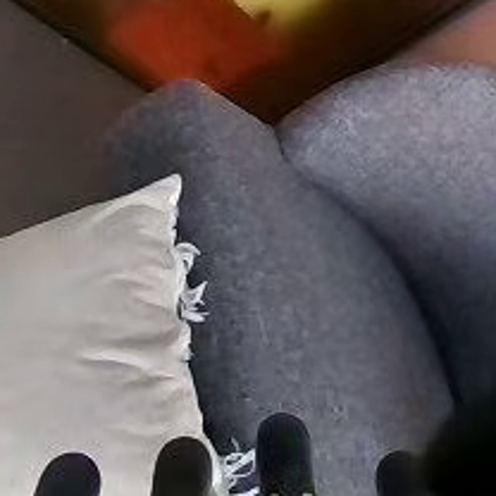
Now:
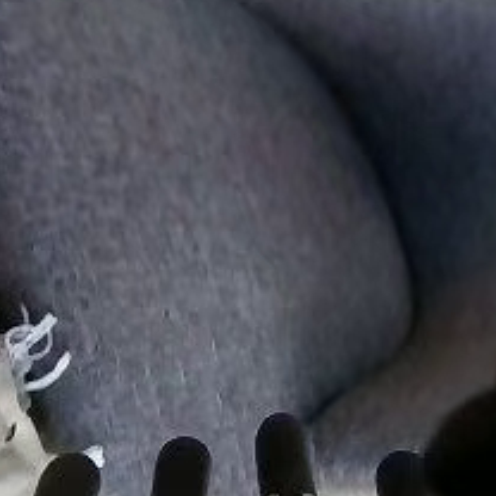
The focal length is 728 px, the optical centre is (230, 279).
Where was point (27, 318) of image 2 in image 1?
[237, 447]
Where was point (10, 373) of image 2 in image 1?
[224, 485]
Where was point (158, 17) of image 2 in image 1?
[312, 233]
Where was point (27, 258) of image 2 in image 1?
[240, 404]
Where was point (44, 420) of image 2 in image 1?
out of view
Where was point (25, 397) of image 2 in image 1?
out of view
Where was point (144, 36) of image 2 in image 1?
[306, 248]
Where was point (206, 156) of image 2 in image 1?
[343, 338]
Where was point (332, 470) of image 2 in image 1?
out of view
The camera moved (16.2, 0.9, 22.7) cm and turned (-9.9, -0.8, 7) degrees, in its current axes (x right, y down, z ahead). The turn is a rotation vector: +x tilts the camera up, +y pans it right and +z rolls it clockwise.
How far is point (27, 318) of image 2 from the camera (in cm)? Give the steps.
Same point in image 1: (237, 447)
Lens distortion: small
Without the rotation = (237, 447) rotated by (9.9, 0.8, -7) degrees = (259, 316)
Parallax in x = 259 - 27 = 232 px
Pixels from centre = 259 - 230 = 29 px
Depth = (focal length * move right - pixels from centre * move ahead) / parallax = (728 * 16.2 - 29 * 22.7) / 232 = (11793.6 - 658.3) / 232 = 11135.3 / 232 = 48.0 cm
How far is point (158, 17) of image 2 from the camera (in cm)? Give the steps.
Same point in image 1: (312, 233)
Lens distortion: small
Without the rotation = (312, 233) rotated by (9.9, 0.8, -7) degrees = (310, 93)
Parallax in x = 310 - 158 = 152 px
Pixels from centre = 310 - 230 = 80 px
Depth = (focal length * move right - pixels from centre * move ahead) / parallax = (728 * 16.2 - 80 * 22.7) / 152 = (11793.6 - 1816) / 152 = 9977.6 / 152 = 65.6 cm
